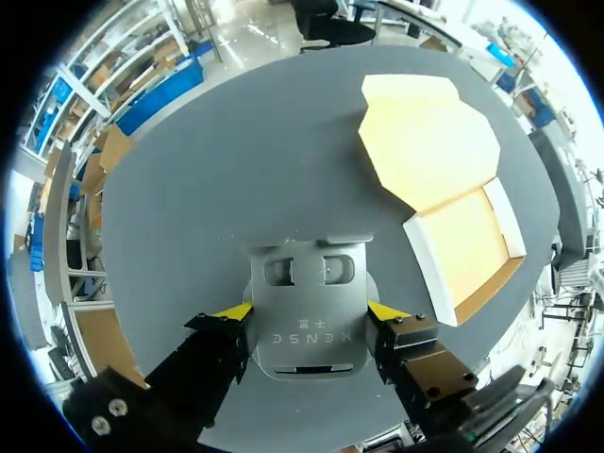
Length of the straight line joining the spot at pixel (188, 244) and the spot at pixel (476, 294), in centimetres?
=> Somewhere around 41.9 cm.
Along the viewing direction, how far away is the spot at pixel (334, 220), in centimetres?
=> About 24.0 cm from the camera.
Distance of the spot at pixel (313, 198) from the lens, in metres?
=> The camera is 0.247 m from the spot at pixel (313, 198).
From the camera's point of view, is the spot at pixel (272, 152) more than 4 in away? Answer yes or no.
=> Yes
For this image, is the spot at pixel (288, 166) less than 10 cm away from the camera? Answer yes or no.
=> No
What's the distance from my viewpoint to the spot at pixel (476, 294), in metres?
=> Roughly 0.204 m from the viewpoint.
